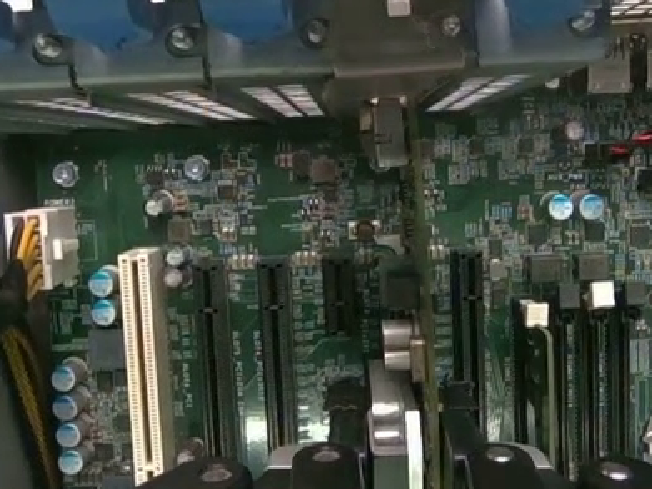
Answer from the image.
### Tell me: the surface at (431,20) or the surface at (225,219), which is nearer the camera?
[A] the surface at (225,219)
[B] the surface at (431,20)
B

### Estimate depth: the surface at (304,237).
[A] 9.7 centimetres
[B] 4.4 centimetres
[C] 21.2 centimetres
C

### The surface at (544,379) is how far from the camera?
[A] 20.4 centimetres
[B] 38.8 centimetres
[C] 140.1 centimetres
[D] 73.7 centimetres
A

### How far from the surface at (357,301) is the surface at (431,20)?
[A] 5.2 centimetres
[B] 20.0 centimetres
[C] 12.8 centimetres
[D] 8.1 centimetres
C

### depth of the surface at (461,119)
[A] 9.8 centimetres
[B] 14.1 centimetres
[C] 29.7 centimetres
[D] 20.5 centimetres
D

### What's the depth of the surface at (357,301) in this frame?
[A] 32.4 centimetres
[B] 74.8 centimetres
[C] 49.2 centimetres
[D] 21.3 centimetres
D

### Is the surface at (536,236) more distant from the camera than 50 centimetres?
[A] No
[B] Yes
A

